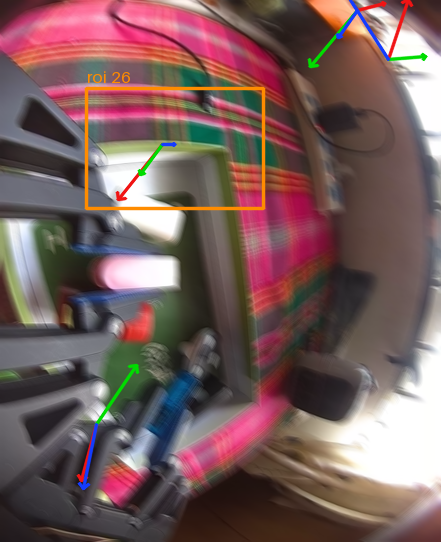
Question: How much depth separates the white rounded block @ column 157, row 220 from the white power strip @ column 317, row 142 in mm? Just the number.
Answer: 133

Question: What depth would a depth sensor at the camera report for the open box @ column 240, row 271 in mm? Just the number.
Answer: 156

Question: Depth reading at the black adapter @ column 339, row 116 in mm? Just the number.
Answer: 207

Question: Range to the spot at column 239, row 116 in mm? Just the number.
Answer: 178

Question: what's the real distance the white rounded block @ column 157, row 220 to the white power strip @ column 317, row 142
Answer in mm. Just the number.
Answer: 288

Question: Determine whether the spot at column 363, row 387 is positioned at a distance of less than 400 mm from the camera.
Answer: Yes

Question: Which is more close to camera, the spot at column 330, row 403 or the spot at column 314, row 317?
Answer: spot at column 330, row 403

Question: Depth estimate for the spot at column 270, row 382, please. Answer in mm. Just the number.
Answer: 267

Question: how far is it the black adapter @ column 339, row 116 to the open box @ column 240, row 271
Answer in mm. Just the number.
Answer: 297

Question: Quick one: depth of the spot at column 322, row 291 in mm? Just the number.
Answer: 334

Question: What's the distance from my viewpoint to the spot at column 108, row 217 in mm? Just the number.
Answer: 73

